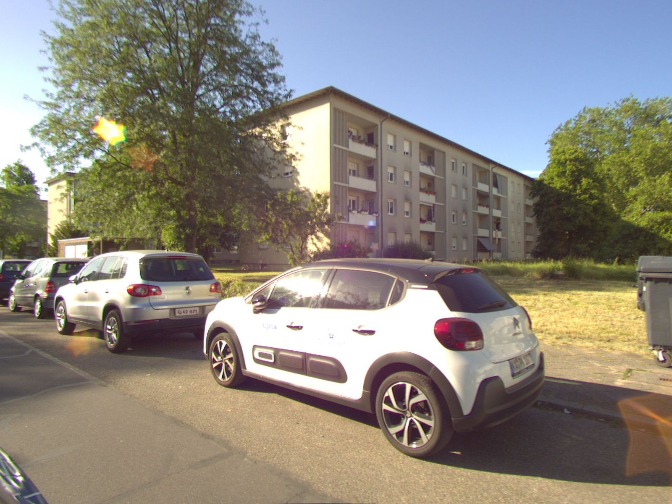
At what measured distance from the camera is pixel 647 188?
167ft

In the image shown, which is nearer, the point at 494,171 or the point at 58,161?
the point at 58,161

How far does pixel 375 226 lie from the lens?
34.6 meters

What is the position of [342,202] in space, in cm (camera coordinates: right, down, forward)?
(54, -365, 3168)

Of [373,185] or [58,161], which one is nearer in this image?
[58,161]

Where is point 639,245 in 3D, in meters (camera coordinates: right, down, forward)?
(20.59, -0.39, 28.75)

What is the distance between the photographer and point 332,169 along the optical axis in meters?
30.4

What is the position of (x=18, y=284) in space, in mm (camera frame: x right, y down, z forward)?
(-9107, 893, 11889)

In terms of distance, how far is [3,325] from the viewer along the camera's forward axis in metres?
9.59

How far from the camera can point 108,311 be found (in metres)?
6.92

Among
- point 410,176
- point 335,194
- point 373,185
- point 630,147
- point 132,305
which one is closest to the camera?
point 132,305

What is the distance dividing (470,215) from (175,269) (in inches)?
1736

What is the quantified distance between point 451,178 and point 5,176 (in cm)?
7522

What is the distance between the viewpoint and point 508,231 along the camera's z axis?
189 feet

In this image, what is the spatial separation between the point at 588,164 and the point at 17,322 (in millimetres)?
45191

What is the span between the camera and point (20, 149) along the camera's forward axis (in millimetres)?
19362

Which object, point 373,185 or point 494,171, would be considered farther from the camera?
point 494,171

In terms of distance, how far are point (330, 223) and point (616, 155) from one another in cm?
4857

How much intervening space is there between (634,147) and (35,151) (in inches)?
2423

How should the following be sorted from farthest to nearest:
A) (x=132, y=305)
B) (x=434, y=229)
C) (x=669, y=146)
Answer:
(x=669, y=146)
(x=434, y=229)
(x=132, y=305)

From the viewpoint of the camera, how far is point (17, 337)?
7.91 m

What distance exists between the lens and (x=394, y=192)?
36.5 metres

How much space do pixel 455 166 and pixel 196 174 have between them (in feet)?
109
